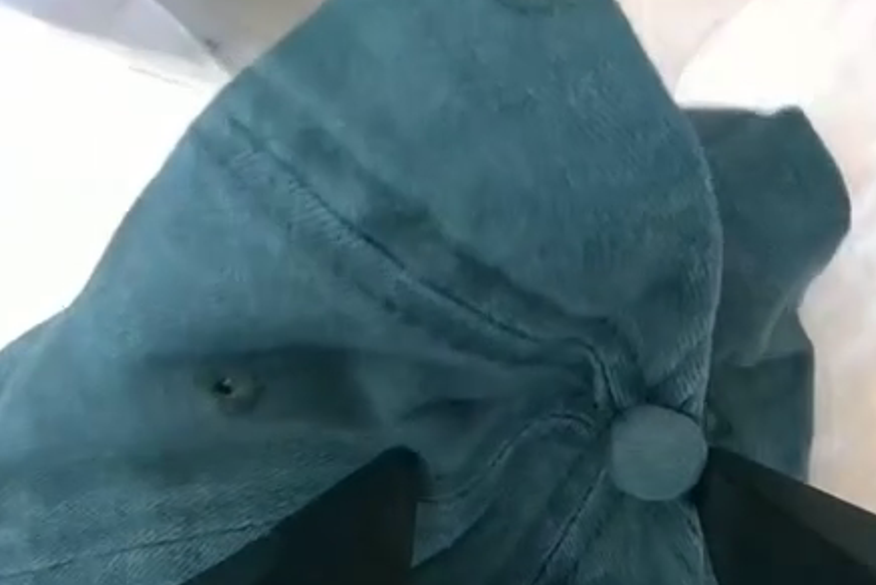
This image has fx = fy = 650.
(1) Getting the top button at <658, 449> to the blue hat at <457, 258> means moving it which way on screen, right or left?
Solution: left
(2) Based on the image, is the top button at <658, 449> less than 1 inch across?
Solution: yes
